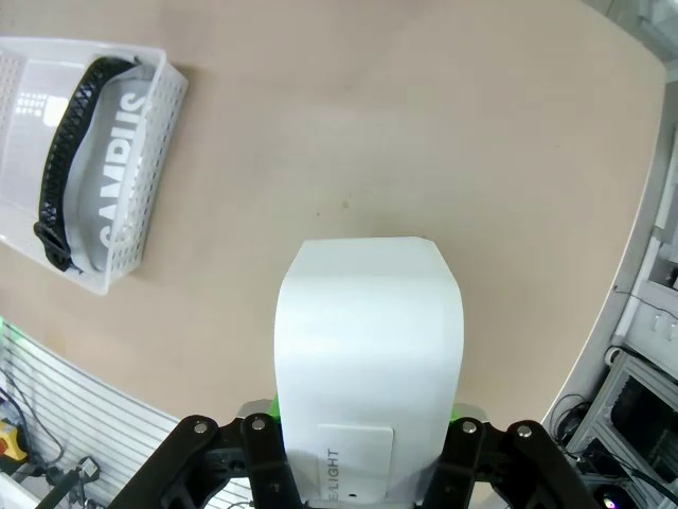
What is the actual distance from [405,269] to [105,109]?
300 mm

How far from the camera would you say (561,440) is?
4.249ft

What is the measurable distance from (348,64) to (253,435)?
1.041 ft

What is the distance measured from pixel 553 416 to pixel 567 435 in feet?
0.46

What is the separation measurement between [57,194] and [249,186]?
0.569 ft

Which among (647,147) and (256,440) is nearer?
(256,440)

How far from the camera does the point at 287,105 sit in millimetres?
327

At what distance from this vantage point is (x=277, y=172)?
33.9cm

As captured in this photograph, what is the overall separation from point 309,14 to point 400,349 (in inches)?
13.38

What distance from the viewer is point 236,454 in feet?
0.31

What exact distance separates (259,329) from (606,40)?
48.3 cm

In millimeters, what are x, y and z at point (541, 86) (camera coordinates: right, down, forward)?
(195, -169, 309)

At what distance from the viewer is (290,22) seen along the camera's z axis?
31.1 cm

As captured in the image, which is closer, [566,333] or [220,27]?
[220,27]

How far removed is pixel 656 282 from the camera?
1.13 m

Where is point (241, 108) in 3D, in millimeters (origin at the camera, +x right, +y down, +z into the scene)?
(-92, -142, 329)

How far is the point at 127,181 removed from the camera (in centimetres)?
27.5

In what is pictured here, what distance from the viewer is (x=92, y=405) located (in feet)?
1.88

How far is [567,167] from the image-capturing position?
32.3 centimetres

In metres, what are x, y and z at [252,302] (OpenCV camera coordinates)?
(-0.084, 0.040, 0.364)
